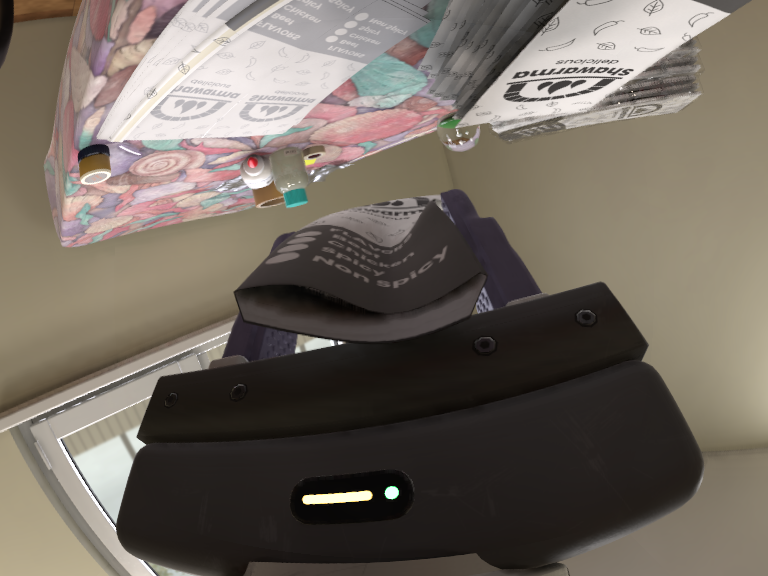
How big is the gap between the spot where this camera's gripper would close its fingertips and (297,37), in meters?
0.16

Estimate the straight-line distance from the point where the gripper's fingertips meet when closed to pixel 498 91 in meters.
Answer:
0.10

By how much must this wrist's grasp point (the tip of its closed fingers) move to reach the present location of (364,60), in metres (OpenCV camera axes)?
(-0.011, -0.171, 0.102)

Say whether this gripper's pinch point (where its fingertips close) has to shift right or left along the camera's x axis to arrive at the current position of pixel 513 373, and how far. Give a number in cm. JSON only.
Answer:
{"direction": "right", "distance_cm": 2.7}

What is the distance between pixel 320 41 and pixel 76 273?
2.593 ft

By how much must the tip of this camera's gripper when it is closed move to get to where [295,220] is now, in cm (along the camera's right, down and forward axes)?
(-28.8, -19.8, 95.2)

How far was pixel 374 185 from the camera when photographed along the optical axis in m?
1.42

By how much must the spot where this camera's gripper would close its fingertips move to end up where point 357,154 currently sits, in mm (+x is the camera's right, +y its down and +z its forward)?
(-45, -231, 476)

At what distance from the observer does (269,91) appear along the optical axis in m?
0.26

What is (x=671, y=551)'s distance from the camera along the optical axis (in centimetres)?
85.9

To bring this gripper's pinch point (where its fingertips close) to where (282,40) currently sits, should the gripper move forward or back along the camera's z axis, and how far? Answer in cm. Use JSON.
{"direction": "forward", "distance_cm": 3.9}

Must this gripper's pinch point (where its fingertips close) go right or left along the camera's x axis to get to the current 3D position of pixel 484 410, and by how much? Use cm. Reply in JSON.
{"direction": "right", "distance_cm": 2.1}

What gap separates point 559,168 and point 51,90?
6.795 ft

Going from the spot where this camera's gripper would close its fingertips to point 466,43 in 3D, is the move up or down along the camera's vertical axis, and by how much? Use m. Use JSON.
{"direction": "up", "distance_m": 0.112}

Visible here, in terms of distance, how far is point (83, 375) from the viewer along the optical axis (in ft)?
1.88

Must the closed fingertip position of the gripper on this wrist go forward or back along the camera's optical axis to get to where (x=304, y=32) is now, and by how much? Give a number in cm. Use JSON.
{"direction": "forward", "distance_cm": 3.7}

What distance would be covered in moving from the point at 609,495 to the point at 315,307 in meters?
0.07

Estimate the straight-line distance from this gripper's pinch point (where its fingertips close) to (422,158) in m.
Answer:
1.73

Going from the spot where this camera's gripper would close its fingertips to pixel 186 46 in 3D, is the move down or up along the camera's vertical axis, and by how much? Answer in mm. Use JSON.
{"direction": "up", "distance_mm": 127}

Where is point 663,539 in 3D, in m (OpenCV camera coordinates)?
(1.362, 1.225, 0.948)
